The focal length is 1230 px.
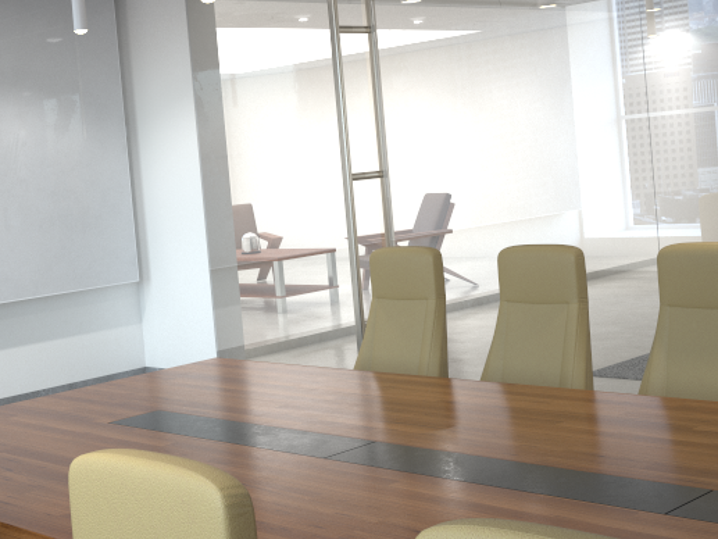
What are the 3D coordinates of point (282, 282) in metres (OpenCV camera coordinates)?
(-0.58, 0.10, 9.40)

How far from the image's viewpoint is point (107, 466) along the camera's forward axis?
83.4 inches

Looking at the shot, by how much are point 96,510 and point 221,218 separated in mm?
7708

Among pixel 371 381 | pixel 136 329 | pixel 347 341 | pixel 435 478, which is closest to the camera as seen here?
pixel 435 478

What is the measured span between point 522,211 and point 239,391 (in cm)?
299

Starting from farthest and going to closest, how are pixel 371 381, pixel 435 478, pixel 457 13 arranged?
1. pixel 457 13
2. pixel 371 381
3. pixel 435 478

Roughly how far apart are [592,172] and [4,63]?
186 inches

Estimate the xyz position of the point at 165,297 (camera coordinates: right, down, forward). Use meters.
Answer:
(-1.65, 0.24, 10.45)

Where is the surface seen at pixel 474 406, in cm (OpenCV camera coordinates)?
(43, 52, 477)

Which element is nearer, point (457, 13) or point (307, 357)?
point (457, 13)

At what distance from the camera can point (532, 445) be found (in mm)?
4108

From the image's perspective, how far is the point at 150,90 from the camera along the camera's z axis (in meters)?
10.2

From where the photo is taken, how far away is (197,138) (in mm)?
9858

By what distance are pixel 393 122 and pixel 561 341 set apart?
3.23 meters

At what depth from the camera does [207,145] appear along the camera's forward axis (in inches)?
385

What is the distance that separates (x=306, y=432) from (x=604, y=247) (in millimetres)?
3465

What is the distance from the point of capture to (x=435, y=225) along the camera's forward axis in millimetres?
8323

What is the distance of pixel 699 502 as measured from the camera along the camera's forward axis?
3.38 m

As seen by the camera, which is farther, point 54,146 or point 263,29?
point 54,146

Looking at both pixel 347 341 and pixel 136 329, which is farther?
pixel 136 329

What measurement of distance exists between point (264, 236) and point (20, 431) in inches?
185

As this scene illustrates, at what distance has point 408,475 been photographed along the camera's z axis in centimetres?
383

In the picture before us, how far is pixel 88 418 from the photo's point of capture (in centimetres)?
506
